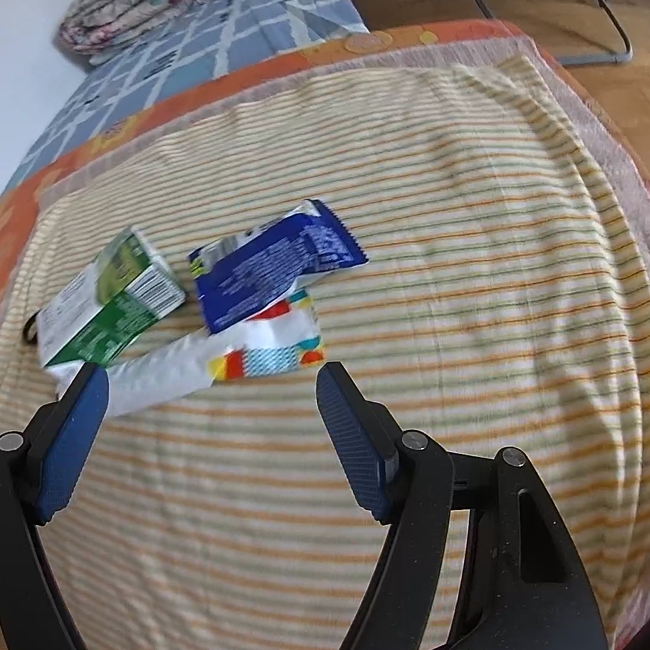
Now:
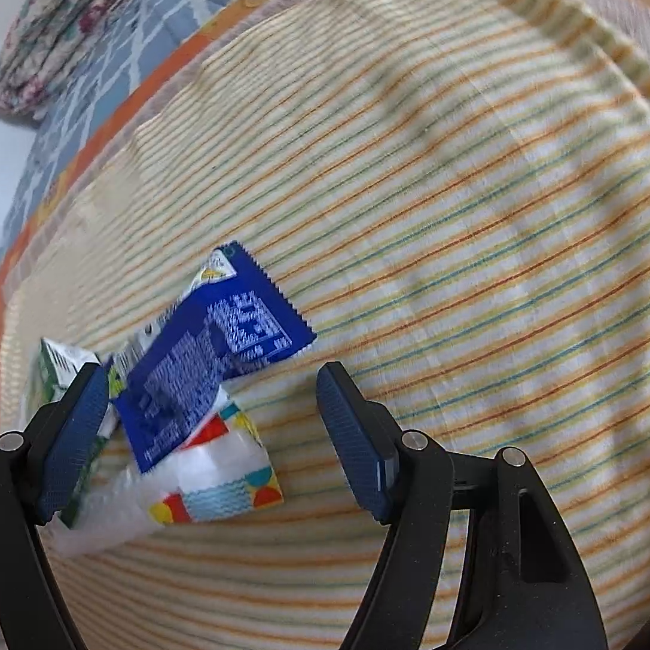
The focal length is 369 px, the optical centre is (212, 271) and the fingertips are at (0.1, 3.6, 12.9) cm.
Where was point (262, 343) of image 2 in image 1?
[337, 253]
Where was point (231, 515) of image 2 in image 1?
[280, 371]
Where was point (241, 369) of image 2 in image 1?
[317, 268]
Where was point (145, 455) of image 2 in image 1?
[216, 322]
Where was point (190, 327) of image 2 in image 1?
[287, 235]
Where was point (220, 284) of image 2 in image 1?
[310, 218]
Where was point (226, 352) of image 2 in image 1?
[315, 252]
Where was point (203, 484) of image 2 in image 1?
[263, 345]
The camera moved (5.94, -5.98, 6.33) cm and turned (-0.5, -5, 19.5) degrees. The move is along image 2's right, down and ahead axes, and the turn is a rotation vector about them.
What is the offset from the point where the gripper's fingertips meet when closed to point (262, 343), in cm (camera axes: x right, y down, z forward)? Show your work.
Match in image 1: (337, 253)
Lens distortion: small
Corrected for the turn = (337, 253) rotated by (0.5, 5, -19.5) degrees = (359, 202)
Parallax in y = 202 - 343 = -141 px
Pixels from centre = 202 - 271 = -69 px
Depth = (focal length * move down - pixels from centre * move ahead) / parallax = (369 * (-5.98) - (-69) * 6.33) / (-141) = (-2206.62 - (-436.77)) / (-141) = -1769.85 / (-141) = 12.6 cm
Right of the camera = (x - centre x) * depth / focal length = (262 - 212) * 12.6 / 369 = 1.7 cm
Down from the camera = (y - centre y) * depth / focal length = (343 - 271) * 12.6 / 369 = 2.5 cm
Offset = (right, down, depth) - fingertips = (1.7, 2.5, 12.6) - (0.1, 3.6, 12.9) = (1.6, -1.1, -0.3) cm
Between the fingers? maybe
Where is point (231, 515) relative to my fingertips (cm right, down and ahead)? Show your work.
Match in image 1: (280, 371)
Lens distortion: too large to triangulate
Depth by eye ≈ 11.6 cm
Right of the camera ≈ 0.7 cm
Down from the camera ≈ 9.1 cm
Offset = (right, down, depth) - fingertips = (0.7, 9.1, 11.6) - (0.1, 3.6, 12.9) = (0.6, 5.5, -1.3) cm
Between the fingers? no
